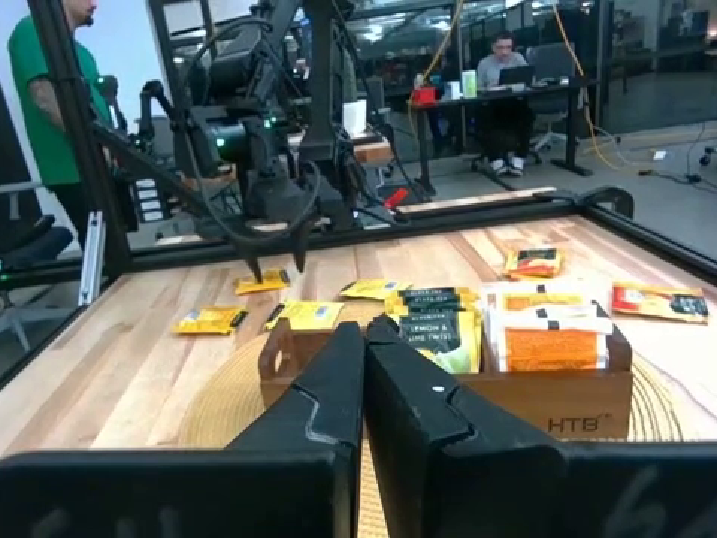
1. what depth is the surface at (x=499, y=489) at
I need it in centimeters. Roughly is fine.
4
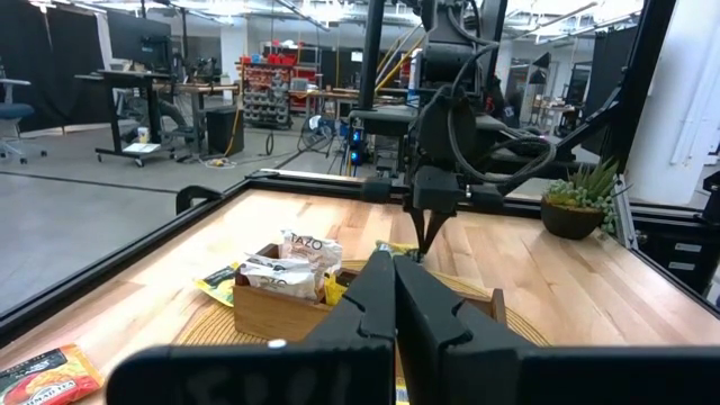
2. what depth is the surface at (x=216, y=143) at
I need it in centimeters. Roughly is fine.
383
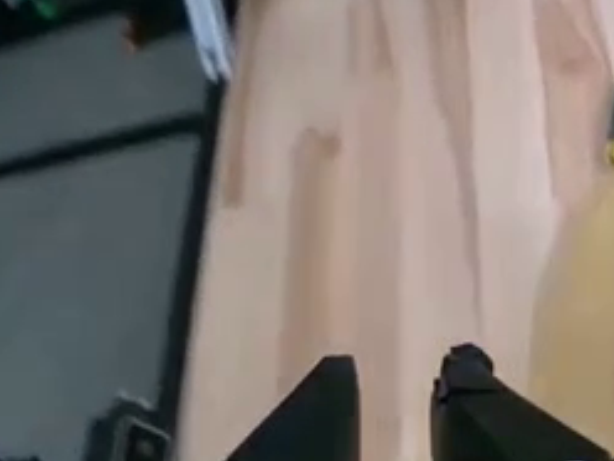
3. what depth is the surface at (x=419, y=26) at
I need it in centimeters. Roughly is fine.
58
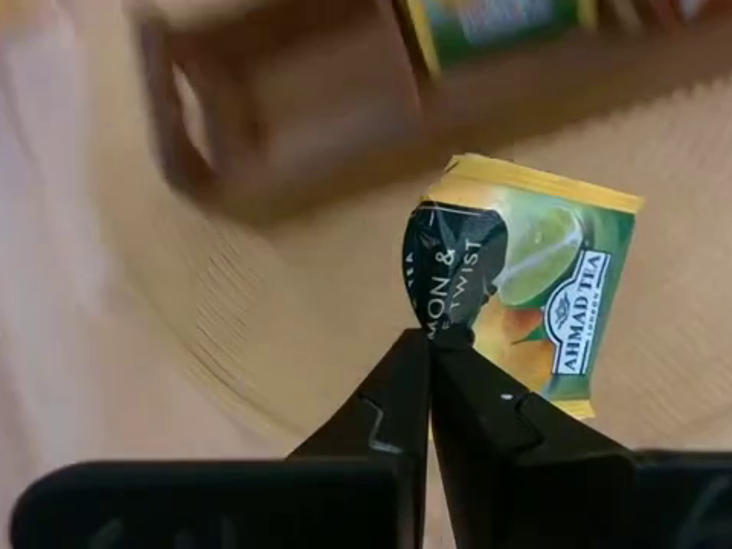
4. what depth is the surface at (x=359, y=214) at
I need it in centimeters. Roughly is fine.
21
